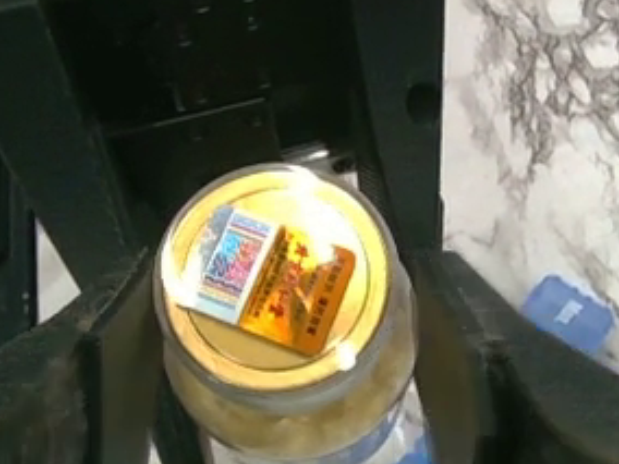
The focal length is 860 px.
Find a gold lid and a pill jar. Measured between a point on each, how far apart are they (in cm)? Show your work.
Gold lid: pixel (286, 194), depth ≈ 14.3 cm
Pill jar: pixel (280, 286), depth ≈ 13.5 cm
Difference across the image ≈ 1.4 cm
Depth difference = 14.3 - 13.5 = 0.8 cm
Straight-line distance = sqrt(difference across the image^2 + depth difference^2) = sqrt(1.4^2 + 0.8^2) = 1.6 cm
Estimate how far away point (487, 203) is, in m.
0.48
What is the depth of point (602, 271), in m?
0.45
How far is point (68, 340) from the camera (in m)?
0.10
